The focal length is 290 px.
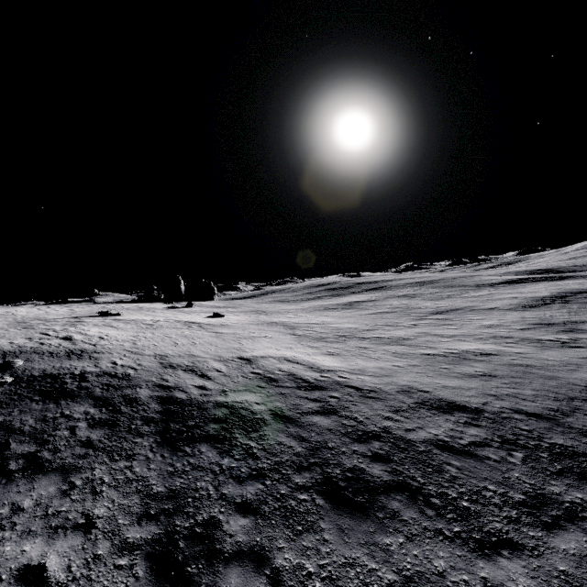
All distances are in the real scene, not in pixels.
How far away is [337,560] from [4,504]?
8.05 m

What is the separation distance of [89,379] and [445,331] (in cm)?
2454

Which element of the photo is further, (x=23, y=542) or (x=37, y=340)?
(x=37, y=340)

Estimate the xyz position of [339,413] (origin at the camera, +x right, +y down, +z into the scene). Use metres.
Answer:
(1.83, 4.72, 11.59)

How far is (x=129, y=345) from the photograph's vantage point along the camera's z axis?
18656 mm

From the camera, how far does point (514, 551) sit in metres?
6.04

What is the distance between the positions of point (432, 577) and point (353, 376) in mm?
9773

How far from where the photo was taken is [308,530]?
674cm

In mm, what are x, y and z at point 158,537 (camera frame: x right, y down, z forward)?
(-3032, 5478, 6578)

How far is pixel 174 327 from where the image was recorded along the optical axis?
26.3 meters

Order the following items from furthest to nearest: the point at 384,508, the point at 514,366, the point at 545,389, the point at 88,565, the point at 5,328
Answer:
the point at 5,328 > the point at 514,366 > the point at 545,389 > the point at 384,508 > the point at 88,565

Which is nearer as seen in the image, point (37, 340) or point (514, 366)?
point (514, 366)

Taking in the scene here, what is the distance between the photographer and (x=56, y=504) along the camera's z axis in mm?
7238

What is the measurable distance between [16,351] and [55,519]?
13354 millimetres

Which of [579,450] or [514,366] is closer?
[579,450]

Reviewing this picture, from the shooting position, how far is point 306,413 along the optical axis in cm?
1163

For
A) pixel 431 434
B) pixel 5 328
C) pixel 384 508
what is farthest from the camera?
pixel 5 328

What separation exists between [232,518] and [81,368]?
12.0 m

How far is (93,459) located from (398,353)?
16.5m

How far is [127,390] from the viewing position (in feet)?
42.4

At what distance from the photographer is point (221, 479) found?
8.23 metres

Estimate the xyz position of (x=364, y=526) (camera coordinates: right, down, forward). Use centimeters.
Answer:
(166, 542, 684)

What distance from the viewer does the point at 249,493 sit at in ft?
25.4
